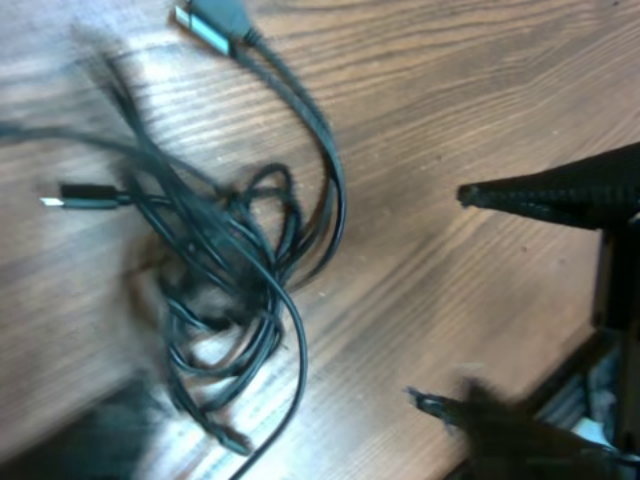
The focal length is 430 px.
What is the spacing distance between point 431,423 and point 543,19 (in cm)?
33.0

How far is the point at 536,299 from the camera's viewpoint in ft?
1.285

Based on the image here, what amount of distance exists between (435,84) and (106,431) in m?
0.285

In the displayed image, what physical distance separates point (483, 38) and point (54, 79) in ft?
0.897

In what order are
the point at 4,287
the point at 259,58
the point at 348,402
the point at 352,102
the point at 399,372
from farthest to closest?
the point at 399,372
the point at 348,402
the point at 352,102
the point at 259,58
the point at 4,287

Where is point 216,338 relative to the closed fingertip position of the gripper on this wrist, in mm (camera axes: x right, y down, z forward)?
(-54, 19, 139)

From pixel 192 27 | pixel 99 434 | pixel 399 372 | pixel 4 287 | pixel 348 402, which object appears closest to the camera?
pixel 99 434

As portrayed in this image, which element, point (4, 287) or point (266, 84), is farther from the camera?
point (266, 84)

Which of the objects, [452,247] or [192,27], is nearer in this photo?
[192,27]

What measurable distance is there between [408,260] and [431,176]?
0.060 metres

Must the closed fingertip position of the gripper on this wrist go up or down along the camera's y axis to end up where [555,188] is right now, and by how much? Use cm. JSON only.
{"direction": "up", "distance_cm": 5.6}

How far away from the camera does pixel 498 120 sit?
33.0cm

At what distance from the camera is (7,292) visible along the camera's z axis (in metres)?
0.181

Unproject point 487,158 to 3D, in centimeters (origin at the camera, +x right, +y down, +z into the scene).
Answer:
(12.7, -6.2, 32.9)

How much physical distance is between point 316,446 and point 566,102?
0.343m

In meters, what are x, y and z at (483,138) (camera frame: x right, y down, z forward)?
(0.122, -0.076, 0.324)

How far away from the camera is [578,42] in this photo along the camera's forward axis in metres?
0.369

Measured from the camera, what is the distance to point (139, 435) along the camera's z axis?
0.256ft

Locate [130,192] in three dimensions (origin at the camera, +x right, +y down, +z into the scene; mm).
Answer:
(-89, -22, 201)

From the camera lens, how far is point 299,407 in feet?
0.886

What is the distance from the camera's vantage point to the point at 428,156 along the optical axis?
29.7 cm

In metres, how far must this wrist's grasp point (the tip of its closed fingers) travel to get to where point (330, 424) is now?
0.210

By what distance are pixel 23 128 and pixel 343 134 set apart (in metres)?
0.160

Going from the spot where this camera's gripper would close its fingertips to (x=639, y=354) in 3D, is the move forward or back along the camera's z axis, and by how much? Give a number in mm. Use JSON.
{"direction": "forward", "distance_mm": 64}

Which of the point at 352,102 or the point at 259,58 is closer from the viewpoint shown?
the point at 259,58

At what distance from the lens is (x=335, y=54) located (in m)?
0.248

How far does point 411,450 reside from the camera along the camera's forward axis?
331 mm
